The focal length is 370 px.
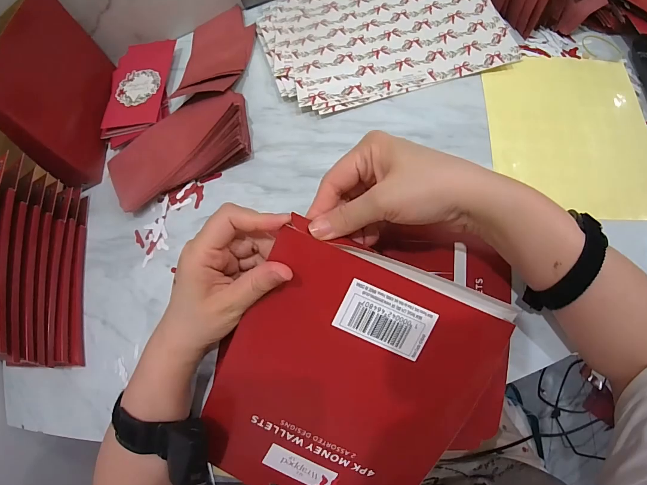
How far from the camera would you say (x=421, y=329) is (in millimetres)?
263

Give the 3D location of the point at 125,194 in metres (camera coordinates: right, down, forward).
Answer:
(-0.230, -0.050, 0.383)

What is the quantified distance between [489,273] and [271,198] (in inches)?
8.84

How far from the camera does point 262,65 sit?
439 millimetres

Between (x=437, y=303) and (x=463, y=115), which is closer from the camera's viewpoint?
(x=437, y=303)

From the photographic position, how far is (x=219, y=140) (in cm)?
37.4

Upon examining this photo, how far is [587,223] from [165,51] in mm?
577

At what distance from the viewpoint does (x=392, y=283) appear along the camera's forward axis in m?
0.266

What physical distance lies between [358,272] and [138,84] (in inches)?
16.52

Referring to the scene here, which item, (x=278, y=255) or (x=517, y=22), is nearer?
(x=278, y=255)

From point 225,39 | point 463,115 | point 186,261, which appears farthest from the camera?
point 225,39

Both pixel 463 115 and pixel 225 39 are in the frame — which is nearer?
pixel 463 115

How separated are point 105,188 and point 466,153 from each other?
45.5cm

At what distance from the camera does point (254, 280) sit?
248mm

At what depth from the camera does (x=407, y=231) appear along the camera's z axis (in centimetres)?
32.3

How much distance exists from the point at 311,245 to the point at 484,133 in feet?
0.724

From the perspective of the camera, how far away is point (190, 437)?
0.800 ft

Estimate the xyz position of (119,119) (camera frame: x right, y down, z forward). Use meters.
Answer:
(-0.283, -0.164, 0.431)

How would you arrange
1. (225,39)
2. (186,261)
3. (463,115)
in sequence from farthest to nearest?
(225,39) → (463,115) → (186,261)

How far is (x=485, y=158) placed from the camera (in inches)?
13.03

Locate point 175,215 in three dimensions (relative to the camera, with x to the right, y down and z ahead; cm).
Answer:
(-16.7, -2.7, 39.4)

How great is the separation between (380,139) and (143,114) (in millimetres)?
355

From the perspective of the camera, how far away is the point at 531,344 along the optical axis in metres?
0.267
